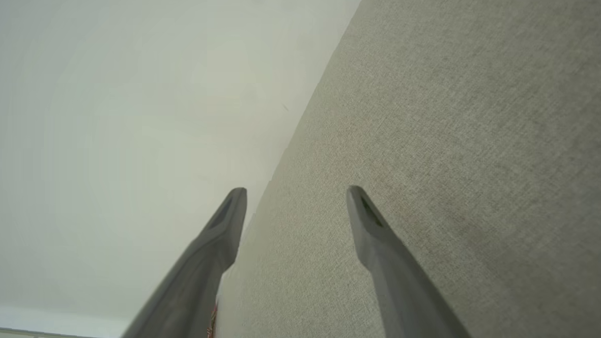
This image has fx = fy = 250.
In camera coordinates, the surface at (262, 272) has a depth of 34.8 centimetres.
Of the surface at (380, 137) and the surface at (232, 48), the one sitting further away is the surface at (232, 48).
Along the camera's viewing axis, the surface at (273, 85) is 59.2 centimetres out.
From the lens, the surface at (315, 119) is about 35.3 centimetres away.
